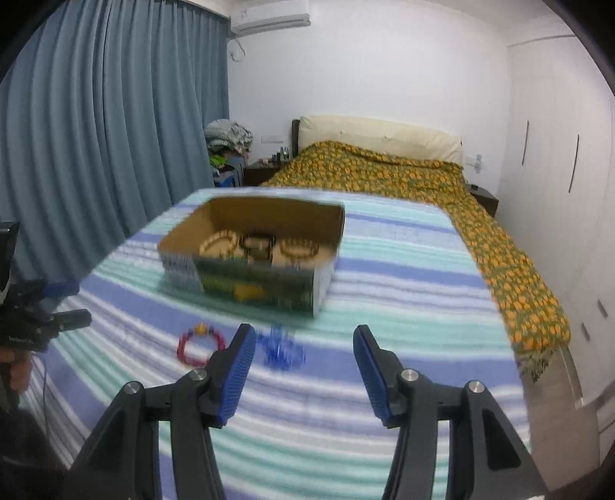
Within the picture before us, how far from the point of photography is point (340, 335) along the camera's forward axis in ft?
0.984

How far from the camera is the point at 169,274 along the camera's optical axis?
369 millimetres

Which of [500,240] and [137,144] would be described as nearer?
[500,240]

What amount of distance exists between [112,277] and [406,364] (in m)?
0.580

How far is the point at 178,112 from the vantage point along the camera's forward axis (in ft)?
4.535

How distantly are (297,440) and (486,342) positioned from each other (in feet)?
0.958

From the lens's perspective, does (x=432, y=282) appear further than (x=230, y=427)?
Yes

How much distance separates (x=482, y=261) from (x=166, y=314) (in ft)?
4.012

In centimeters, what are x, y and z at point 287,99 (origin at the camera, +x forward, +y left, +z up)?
(202.2, 15.7, 172.8)

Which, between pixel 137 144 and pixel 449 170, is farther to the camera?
pixel 449 170

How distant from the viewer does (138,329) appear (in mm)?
301

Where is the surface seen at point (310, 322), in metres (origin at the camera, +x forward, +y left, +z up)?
(0.321, -0.010, -0.079)

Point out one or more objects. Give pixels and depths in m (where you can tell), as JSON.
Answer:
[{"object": "open cardboard box", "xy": [327, 277], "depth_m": 0.321}, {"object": "red bead bracelet", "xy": [200, 344]}, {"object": "orange flowered cover", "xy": [404, 177], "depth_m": 1.772}]

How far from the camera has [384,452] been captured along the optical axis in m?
0.172

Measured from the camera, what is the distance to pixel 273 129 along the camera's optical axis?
2264 mm

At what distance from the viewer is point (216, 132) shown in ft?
6.508

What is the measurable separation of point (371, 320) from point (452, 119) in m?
2.516

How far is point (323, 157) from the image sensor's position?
1936 mm
